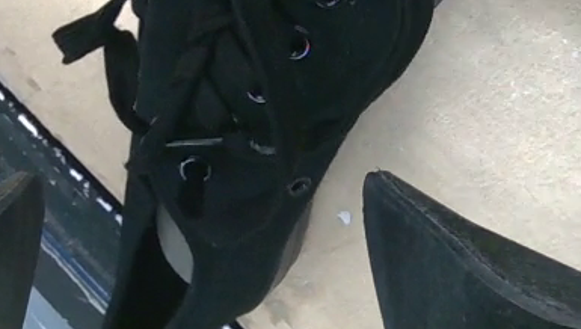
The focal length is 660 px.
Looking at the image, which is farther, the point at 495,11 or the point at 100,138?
the point at 100,138

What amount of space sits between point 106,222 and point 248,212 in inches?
6.04

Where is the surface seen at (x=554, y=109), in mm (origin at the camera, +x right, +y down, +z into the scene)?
(73, -16, 193)

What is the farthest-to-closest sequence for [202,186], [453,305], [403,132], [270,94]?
[403,132], [202,186], [270,94], [453,305]

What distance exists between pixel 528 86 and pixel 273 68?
7.6 centimetres

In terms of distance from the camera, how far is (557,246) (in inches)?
8.49

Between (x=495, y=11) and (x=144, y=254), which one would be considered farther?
(x=144, y=254)

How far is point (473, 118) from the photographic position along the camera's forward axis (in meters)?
0.206

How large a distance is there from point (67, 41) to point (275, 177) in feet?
0.234

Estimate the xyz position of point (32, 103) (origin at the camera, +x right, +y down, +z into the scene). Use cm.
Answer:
(-12.8, -3.0, 31.1)

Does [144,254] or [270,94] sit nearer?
[270,94]

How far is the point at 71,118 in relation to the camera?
302mm

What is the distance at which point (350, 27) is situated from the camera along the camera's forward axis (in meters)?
0.159

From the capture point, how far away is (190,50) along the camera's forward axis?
6.80 inches

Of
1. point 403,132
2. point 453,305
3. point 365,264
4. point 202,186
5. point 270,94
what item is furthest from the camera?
point 365,264

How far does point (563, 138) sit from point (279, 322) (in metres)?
0.156

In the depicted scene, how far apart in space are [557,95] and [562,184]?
0.029m

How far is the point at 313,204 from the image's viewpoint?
25.6 centimetres

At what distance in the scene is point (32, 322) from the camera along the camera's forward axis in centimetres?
41.2

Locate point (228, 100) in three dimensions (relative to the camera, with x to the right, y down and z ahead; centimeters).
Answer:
(-1.7, -1.7, 17.6)

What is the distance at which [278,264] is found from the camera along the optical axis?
0.233 m

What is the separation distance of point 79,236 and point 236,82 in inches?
8.00

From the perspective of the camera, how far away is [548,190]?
20.7 centimetres
